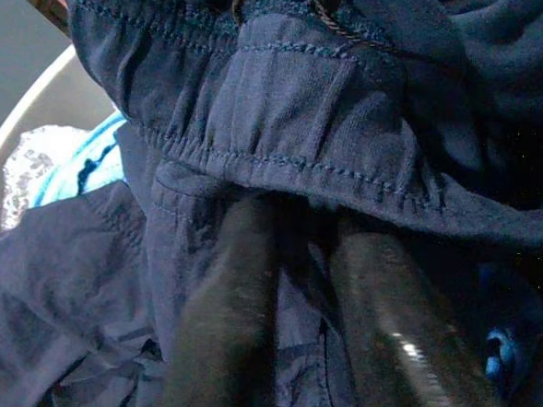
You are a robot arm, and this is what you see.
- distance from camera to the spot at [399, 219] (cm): 7.3
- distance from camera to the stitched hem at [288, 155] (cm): 7.8
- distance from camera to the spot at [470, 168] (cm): 11.0
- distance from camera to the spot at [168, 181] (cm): 10.6
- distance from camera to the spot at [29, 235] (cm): 16.8
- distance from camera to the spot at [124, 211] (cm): 16.2
